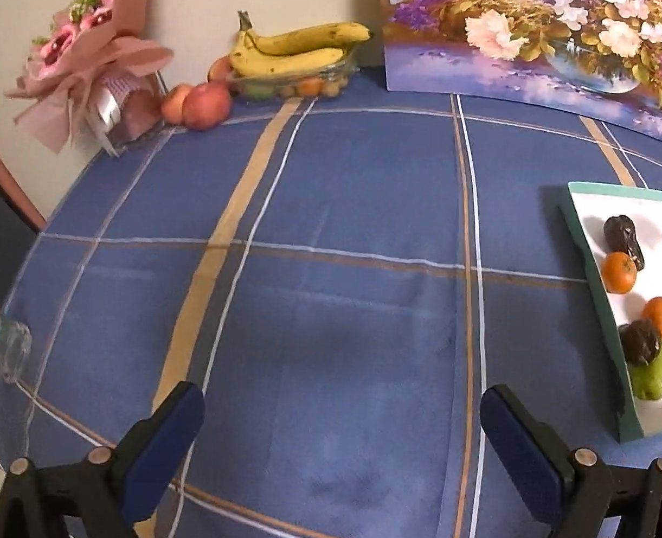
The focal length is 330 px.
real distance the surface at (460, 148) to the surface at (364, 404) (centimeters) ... 28.0
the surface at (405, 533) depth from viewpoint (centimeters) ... 15.3
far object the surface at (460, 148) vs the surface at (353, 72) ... surface at (353, 72)
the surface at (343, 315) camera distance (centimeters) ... 24.7
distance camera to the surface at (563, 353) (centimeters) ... 19.8
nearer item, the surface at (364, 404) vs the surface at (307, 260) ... surface at (364, 404)
